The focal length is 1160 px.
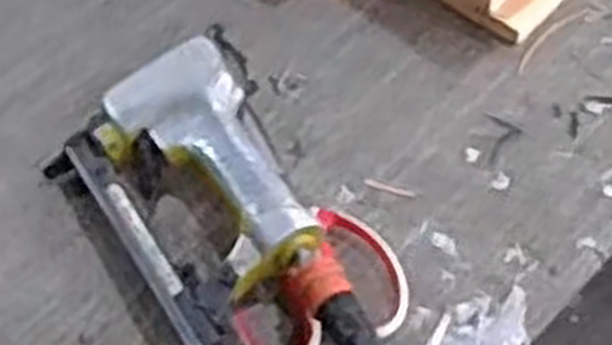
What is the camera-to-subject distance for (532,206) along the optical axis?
2.356 ft

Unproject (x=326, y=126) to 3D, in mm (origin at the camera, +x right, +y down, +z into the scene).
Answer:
(13, -30, 762)

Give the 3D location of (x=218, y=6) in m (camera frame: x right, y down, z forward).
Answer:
(-0.062, -0.117, 0.827)

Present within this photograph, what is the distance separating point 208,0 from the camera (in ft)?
2.723

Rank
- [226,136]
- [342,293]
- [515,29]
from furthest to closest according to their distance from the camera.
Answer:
[515,29]
[226,136]
[342,293]

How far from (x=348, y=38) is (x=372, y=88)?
0.049 metres

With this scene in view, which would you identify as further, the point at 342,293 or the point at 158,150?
the point at 158,150

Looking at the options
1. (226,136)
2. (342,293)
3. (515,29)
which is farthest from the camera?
(515,29)

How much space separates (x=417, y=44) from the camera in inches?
31.54

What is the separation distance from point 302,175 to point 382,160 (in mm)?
53

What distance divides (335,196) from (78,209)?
160 mm

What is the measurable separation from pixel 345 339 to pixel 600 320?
682 millimetres

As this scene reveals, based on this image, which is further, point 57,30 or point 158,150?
point 57,30

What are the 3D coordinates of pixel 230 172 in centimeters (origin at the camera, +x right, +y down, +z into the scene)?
(-4.5, 0.0, 70.0)

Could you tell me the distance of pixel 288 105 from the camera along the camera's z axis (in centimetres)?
77.2

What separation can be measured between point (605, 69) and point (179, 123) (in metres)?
0.287

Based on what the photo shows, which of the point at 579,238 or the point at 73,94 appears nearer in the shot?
the point at 579,238

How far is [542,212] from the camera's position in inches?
28.15

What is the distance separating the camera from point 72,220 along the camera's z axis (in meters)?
0.729

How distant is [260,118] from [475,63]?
151 millimetres

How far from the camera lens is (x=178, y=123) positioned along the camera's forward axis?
0.724 meters

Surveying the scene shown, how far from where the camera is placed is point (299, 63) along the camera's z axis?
795 mm

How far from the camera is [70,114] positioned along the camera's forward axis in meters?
0.776
